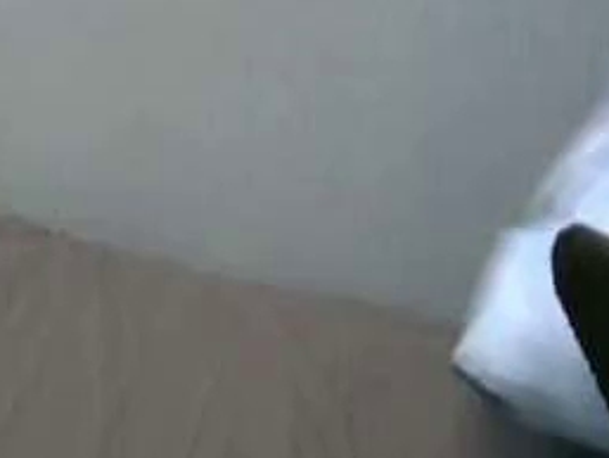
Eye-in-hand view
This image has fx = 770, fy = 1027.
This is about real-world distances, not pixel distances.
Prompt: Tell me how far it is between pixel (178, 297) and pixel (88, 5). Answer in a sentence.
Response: Measured in 3D, the distance from pixel (178, 297) to pixel (88, 5) is 24.7 centimetres.

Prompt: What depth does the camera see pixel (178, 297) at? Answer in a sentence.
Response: Pixel (178, 297) sits 64.9 centimetres from the camera.

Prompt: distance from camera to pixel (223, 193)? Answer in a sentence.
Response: By my estimate, pixel (223, 193) is 75.4 centimetres from the camera.

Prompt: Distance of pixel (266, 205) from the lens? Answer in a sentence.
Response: The distance between the lens and pixel (266, 205) is 75.4 centimetres.

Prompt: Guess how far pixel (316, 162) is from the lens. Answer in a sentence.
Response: The picture puts pixel (316, 162) at a depth of 74.3 centimetres.

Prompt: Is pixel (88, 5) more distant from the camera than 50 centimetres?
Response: Yes.

